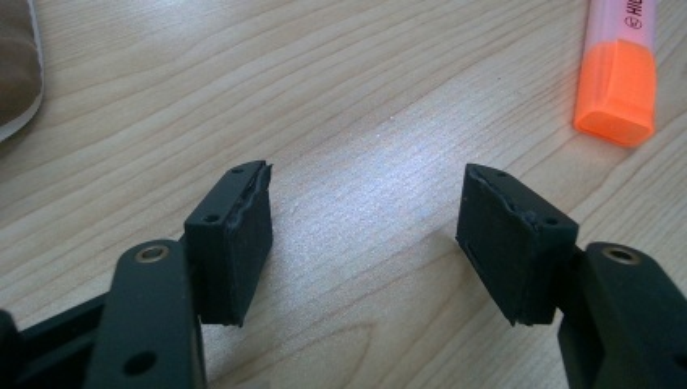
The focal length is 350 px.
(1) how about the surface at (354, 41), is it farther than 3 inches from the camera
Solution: Yes
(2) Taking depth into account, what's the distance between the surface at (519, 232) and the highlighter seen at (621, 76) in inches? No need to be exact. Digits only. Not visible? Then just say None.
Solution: 4
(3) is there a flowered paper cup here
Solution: No
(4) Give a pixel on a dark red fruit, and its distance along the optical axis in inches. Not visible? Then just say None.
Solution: None
